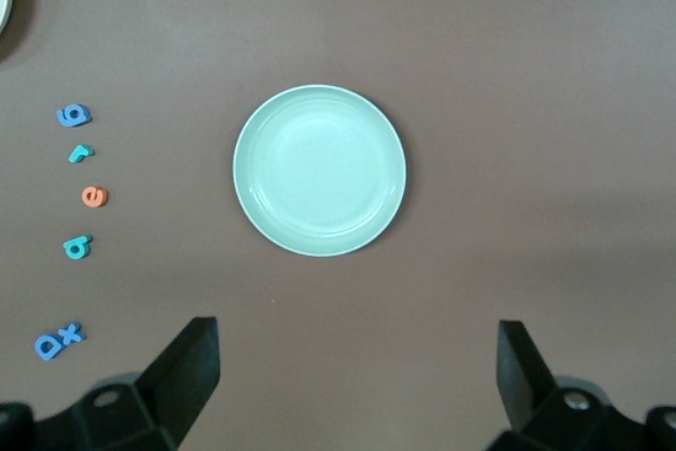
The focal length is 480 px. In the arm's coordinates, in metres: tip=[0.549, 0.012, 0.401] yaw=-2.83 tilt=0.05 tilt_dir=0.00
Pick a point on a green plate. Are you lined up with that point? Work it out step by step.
Green plate: pixel (318, 162)
Spot straight below the gripper: (396, 175)
Error right in the picture ≈ -0.092 m
Error up in the picture ≈ 0.014 m
Picture right, in the arm's axes = (cos(yaw), sin(yaw)) = (cos(-2.83), sin(-2.83)) = (-0.952, -0.307)
Picture up, in the arm's axes = (-sin(yaw), cos(yaw)) = (0.307, -0.952)
Move = error right × picture right + error up × picture up = -0.092 × (-0.952, -0.307) + 0.014 × (0.307, -0.952) = (0.092, 0.015) m
New position = tip + move = (0.549, 0.012) + (0.092, 0.015) = (0.641, 0.027) m
Distance to move = √(0.092² + 0.015²) = 0.093 m
Lined up (within 0.02 m)? 0.093 ≥ 0.02, so no
